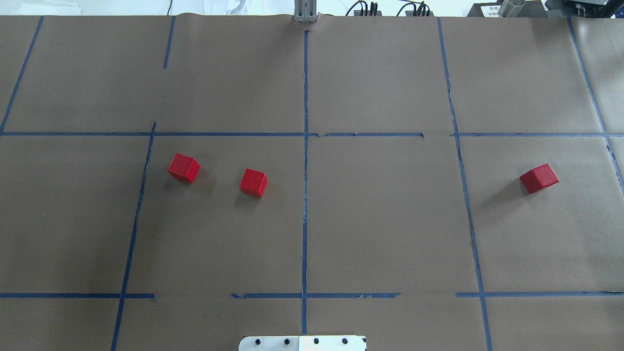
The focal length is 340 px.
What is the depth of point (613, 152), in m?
0.89
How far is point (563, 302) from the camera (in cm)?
75.7
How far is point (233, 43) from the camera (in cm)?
99.9
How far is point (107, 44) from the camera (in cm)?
99.3
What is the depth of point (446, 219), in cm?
82.0
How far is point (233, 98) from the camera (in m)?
0.93
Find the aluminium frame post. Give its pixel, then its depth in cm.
(305, 10), 99.2 cm
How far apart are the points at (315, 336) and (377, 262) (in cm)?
21.1
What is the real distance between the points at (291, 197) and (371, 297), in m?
0.29
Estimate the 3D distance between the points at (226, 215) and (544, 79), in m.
0.96
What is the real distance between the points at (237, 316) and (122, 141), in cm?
53.6
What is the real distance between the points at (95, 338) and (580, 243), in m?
1.10
